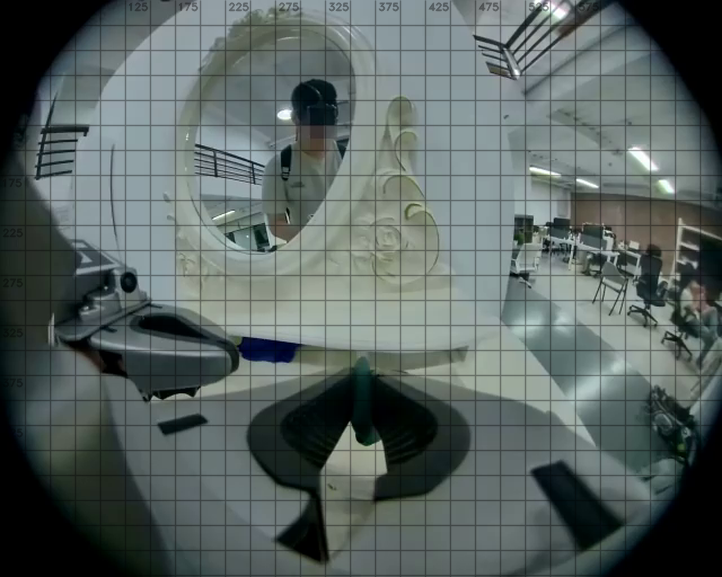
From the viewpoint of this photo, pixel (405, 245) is 10.0 inches away.
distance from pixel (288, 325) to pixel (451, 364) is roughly 10.0 inches
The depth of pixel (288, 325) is 9.4 inches.
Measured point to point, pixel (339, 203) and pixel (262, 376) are 12.7 inches apart.
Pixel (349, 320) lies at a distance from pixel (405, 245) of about 5.6 inches.
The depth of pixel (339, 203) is 9.9 inches.
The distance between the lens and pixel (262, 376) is 10.0 inches.
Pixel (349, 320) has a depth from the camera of 9.6 inches.
